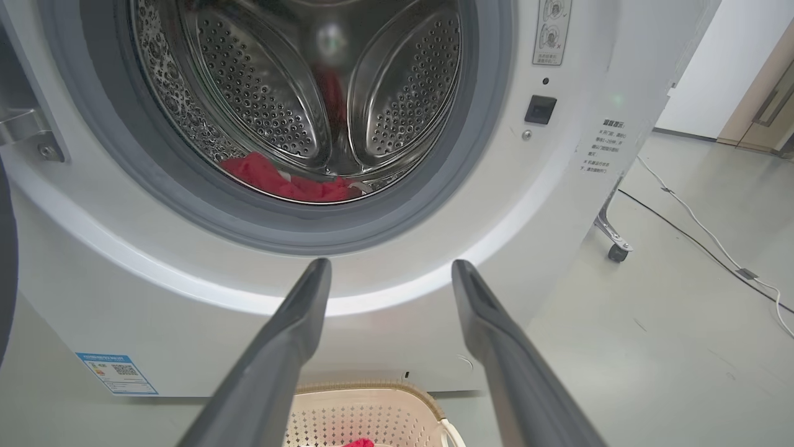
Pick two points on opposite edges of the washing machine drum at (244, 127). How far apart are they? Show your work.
Real span ≈ 31.9 cm
Edges: (93, 127), (492, 127)
Apparent span = 492 - 93 = 399 px
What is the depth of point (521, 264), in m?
0.332
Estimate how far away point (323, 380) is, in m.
0.470
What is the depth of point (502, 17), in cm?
20.4
